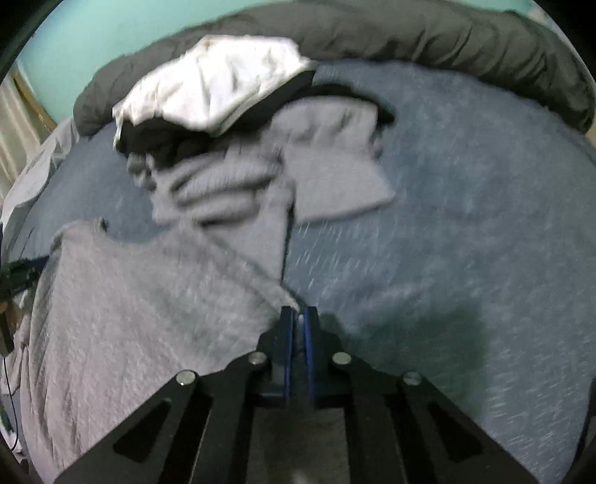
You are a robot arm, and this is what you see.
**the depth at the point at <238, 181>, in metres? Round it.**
0.16 m.

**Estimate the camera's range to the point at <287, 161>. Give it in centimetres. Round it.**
16 cm.

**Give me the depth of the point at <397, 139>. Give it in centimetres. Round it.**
19 cm.

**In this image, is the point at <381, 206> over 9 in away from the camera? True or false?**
False.

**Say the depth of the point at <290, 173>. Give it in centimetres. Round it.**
16 cm.

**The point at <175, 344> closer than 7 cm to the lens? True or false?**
False.

